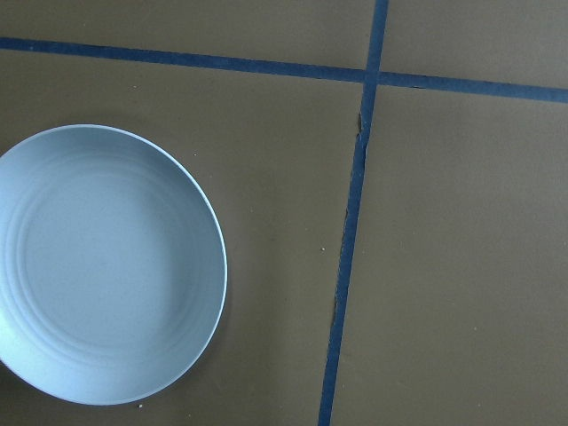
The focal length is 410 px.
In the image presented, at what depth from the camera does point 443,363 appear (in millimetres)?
332

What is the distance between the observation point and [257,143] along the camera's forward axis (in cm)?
33.3

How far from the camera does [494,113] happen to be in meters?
0.316

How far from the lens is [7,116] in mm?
350

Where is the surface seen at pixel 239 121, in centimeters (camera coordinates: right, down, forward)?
(-3.7, -7.4, 33.3)

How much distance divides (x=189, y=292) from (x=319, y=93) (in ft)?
0.631

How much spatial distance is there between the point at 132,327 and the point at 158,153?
147mm

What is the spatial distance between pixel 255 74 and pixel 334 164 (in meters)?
0.096

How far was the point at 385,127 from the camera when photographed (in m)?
0.323

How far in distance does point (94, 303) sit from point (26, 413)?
127mm

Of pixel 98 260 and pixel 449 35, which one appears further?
pixel 98 260

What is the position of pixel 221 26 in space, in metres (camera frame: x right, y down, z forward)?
(-0.051, -0.149, 0.329)

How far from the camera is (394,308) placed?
13.10 inches

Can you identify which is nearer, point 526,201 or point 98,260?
point 526,201

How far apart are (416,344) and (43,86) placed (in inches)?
14.87

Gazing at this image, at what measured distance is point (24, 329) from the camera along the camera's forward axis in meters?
0.345

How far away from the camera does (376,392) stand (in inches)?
13.34

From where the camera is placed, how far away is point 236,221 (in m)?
0.340

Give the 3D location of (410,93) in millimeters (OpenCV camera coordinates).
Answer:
(98, -92, 320)

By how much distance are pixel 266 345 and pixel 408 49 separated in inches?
10.41
